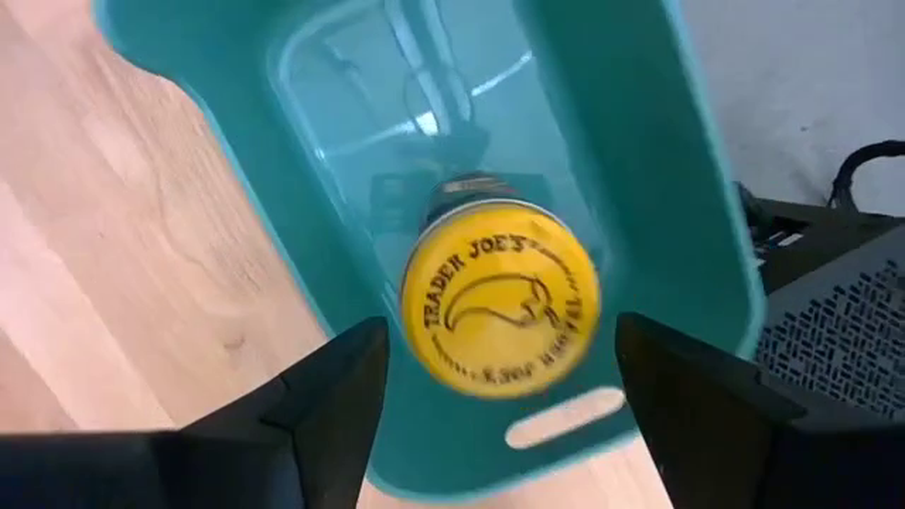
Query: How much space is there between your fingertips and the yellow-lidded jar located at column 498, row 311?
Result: 0.6 cm.
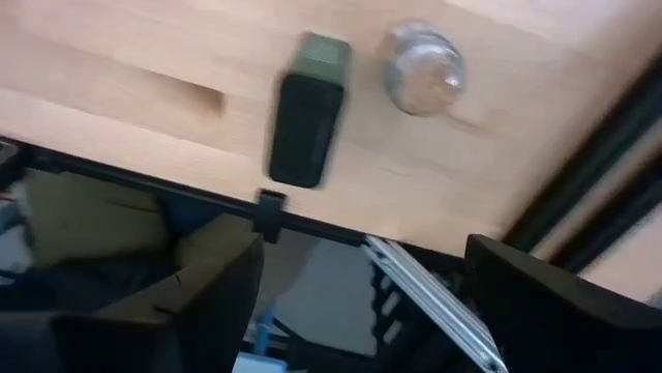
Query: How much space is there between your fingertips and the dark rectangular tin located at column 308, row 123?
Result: 6.8 cm.
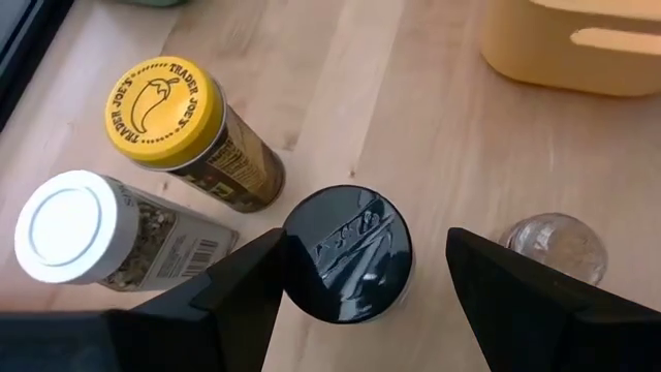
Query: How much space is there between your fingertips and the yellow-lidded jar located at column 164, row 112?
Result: 9.4 cm.
